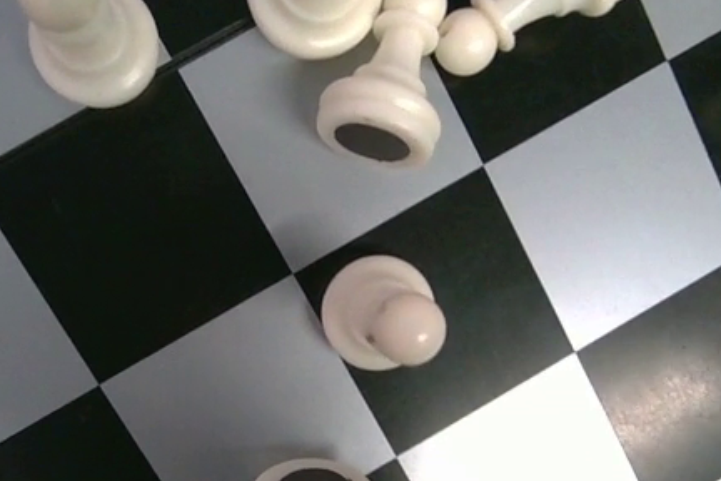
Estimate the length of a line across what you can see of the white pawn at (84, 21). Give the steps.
True span ≈ 1.5 cm
Edge pixels: (28, 37), (146, 5)
Span in pixels = √((146 - 28)² + (37 - 5)²) = 122 px
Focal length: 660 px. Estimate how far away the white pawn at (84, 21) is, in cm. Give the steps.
Distance = focal length · true span / span in pixels = 660 · 1.5 / 122 = 8.1 cm
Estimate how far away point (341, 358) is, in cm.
9.5
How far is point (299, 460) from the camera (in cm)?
9.4
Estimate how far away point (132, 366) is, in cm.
9.2
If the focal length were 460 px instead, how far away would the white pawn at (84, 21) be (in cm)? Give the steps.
Distance = focal length · true span / span in pixels = 460 · 1.5 / 122 = 5.7 cm
